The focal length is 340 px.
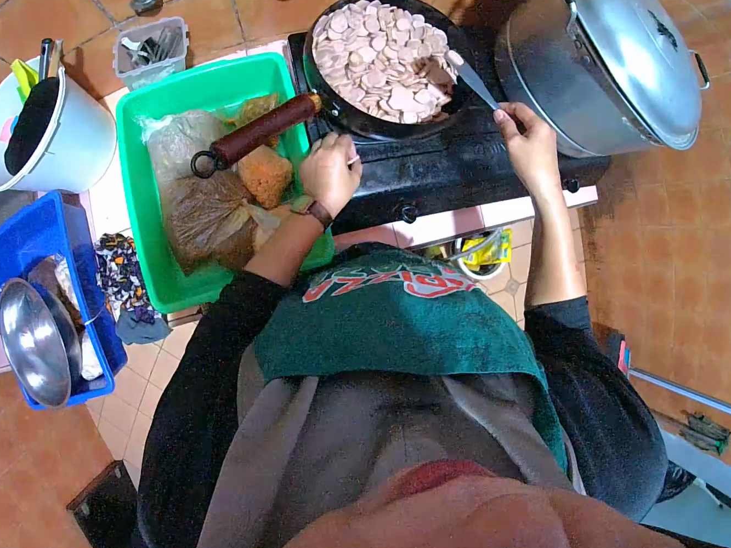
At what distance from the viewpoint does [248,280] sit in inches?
14.95

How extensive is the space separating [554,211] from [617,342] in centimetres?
182.9

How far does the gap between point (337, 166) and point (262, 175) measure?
182mm

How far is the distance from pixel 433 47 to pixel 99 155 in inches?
25.99

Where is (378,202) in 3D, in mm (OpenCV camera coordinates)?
(21, -117, 546)

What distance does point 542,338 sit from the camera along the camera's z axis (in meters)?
0.358

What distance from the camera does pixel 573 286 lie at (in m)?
0.365

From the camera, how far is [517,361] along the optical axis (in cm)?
20.5

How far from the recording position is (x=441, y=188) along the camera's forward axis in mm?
561

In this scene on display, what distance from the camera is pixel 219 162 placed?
0.288 metres

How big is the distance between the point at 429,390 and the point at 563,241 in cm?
27.5

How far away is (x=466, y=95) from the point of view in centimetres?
50.5

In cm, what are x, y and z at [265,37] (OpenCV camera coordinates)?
(-20.6, -50.2, 56.0)

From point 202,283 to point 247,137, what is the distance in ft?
0.966

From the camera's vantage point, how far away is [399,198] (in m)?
0.554

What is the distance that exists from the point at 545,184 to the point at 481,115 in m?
0.257

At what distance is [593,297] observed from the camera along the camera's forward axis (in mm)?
1810

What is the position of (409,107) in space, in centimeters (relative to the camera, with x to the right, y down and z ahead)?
(6.6, -24.4, 44.9)
